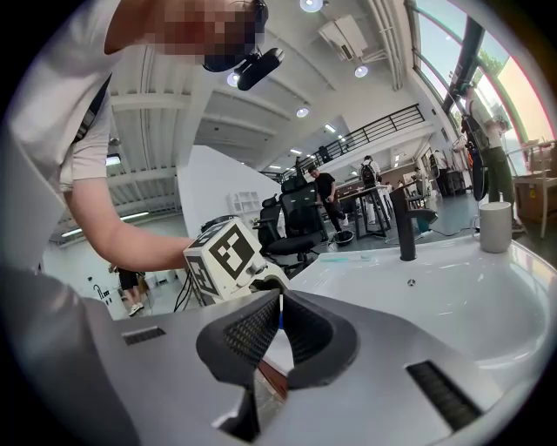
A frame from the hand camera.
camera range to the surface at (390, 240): 1.6 m
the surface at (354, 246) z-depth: 1.9 m
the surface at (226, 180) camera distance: 3.7 m
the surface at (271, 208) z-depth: 2.0 m
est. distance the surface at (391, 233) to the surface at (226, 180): 4.3 m
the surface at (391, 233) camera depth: 1.8 m
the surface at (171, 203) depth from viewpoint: 3.9 m
